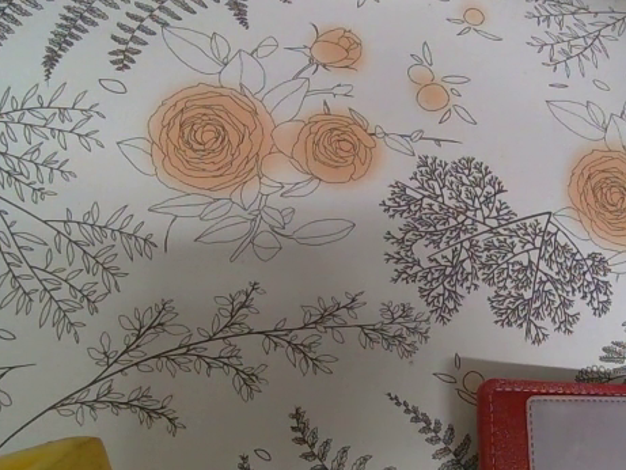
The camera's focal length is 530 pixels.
1. Say whether the spot at (465, 42) sits closer to the lens than the spot at (390, 381) does. Reply YES or NO.
NO
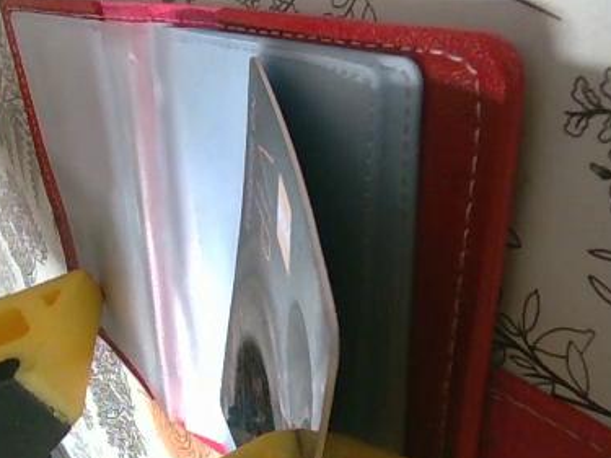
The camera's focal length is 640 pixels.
2. Say whether the spot at (12, 455) sits closer to the lens than the spot at (373, 139) does. Reply YES or NO.
NO
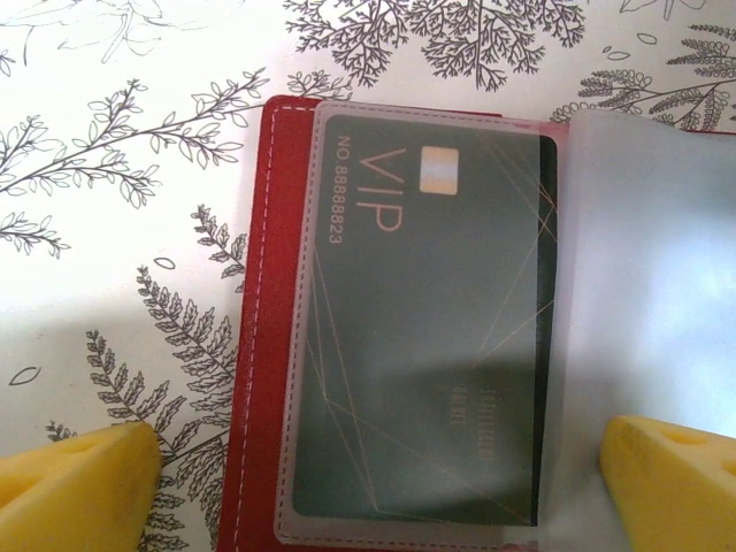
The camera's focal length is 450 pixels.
3. Say whether the spot at (695, 497) sits closer to the lens than the spot at (528, 112) does. Reply YES or NO.
YES
